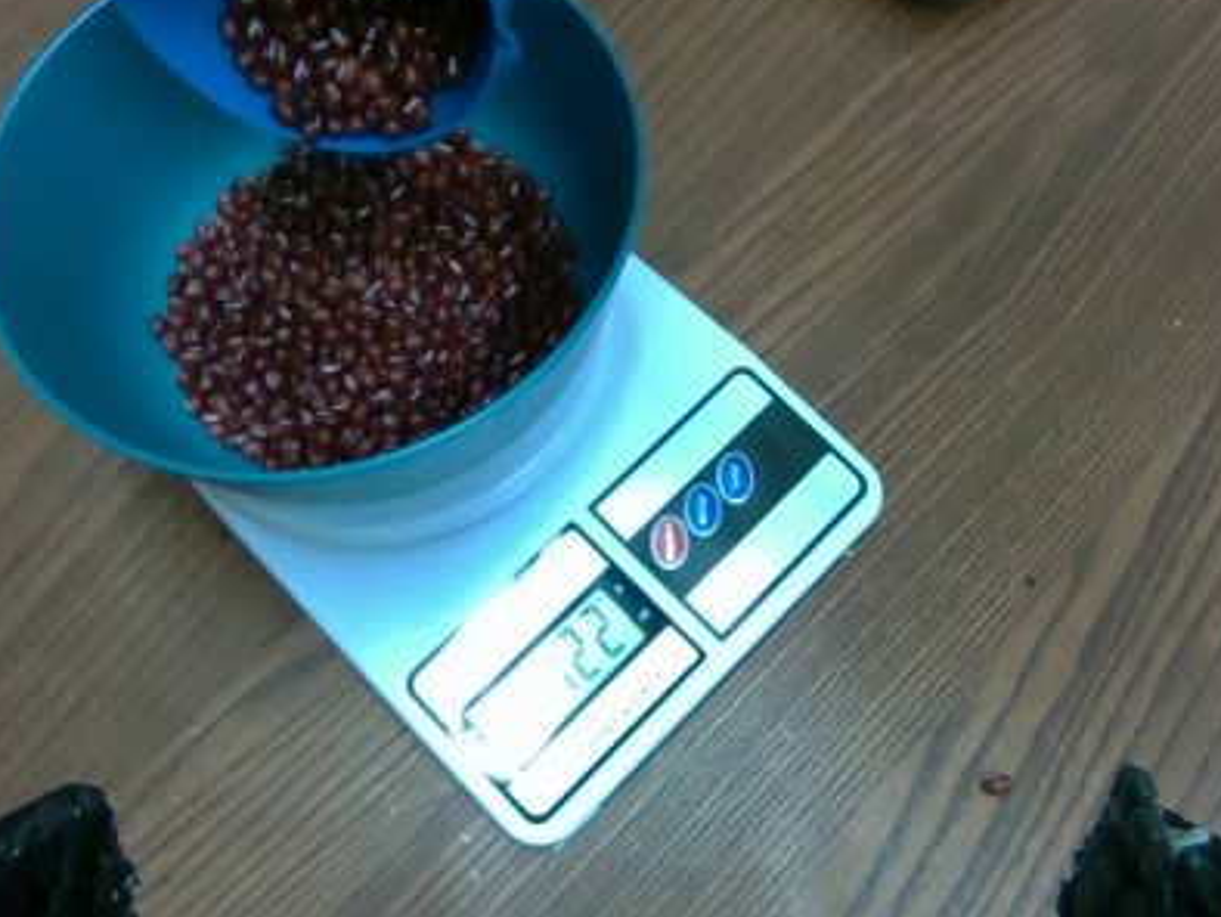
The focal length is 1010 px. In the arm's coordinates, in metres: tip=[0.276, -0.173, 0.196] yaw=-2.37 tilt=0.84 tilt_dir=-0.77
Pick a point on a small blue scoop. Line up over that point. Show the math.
Small blue scoop: pixel (184, 4)
Where the gripper would land: (638, 879)
Gap right in the picture ≈ -0.102 m
Gap up in the picture ≈ 0.182 m
Picture right, in the arm's axes = (cos(yaw), sin(yaw)) = (cos(-2.37), sin(-2.37)) = (-0.717, -0.697)
Picture up, in the arm's axes = (-sin(yaw), cos(yaw)) = (0.697, -0.717)
Move = gap right × picture right + gap up × picture up = -0.102 × (-0.717, -0.697) + 0.182 × (0.697, -0.717) = (0.200, -0.059) m
Goal = tip + move = (0.276, -0.173) + (0.200, -0.059) = (0.476, -0.232) m
Distance to move = √(0.200² + (-0.059)²) = 0.209 m
Lined up to begin with (within 0.02 m)? 0.209 ≥ 0.02, so no
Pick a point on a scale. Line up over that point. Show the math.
Scale: pixel (540, 596)
Where the gripper would land: (638, 879)
Gap right in the picture ≈ -0.029 m
Gap up in the picture ≈ 0.077 m
Picture right, in the arm's axes = (cos(yaw), sin(yaw)) = (cos(-2.37), sin(-2.37)) = (-0.717, -0.697)
Picture up, in the arm's axes = (-sin(yaw), cos(yaw)) = (0.697, -0.717)
Move = gap right × picture right + gap up × picture up = -0.029 × (-0.717, -0.697) + 0.077 × (0.697, -0.717) = (0.074, -0.035) m
Goal = tip + move = (0.276, -0.173) + (0.074, -0.035) = (0.350, -0.208) m
Distance to move = √(0.074² + (-0.035)²) = 0.082 m
Lined up to begin with (within 0.02 m)? 0.082 ≥ 0.02, so no
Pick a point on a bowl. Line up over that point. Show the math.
Bowl: pixel (113, 150)
Where the gripper would land: (638, 879)
Gap right in the picture ≈ -0.149 m
Gap up in the picture ≈ 0.191 m
Picture right, in the arm's axes = (cos(yaw), sin(yaw)) = (cos(-2.37), sin(-2.37)) = (-0.717, -0.697)
Picture up, in the arm's axes = (-sin(yaw), cos(yaw)) = (0.697, -0.717)
Move = gap right × picture right + gap up × picture up = -0.149 × (-0.717, -0.697) + 0.191 × (0.697, -0.717) = (0.240, -0.033) m
Goal = tip + move = (0.276, -0.173) + (0.240, -0.033) = (0.516, -0.206) m
Distance to move = √(0.240² + (-0.033)²) = 0.242 m
Lined up to begin with (within 0.02 m)? 0.242 ≥ 0.02, so no
